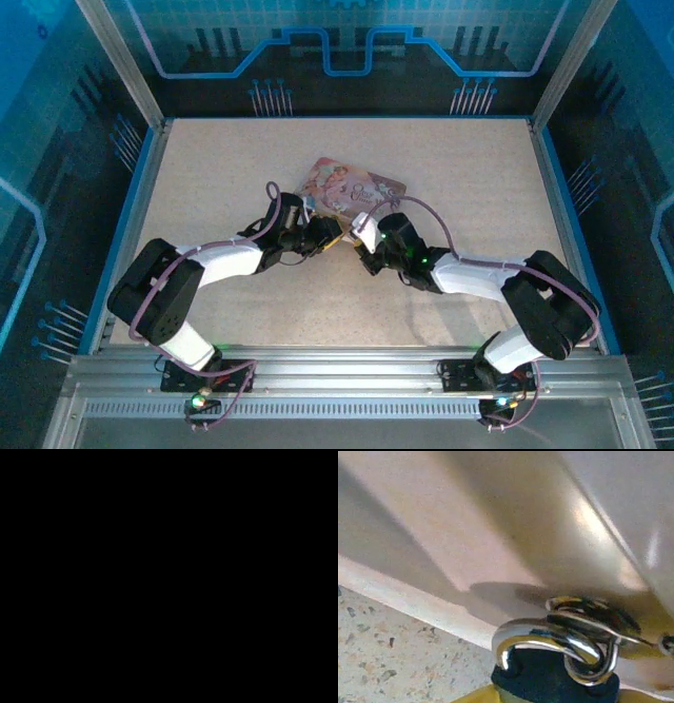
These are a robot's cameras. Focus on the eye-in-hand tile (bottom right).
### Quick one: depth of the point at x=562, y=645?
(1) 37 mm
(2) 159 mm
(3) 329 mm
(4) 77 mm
4

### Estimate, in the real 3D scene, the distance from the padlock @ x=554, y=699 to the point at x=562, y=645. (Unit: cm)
1.1 cm

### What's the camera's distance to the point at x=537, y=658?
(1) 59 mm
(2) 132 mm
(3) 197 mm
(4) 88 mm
4

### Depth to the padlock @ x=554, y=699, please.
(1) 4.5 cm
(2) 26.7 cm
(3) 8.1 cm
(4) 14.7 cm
3

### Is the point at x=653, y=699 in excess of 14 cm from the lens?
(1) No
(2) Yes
1

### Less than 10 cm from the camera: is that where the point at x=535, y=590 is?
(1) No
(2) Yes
2

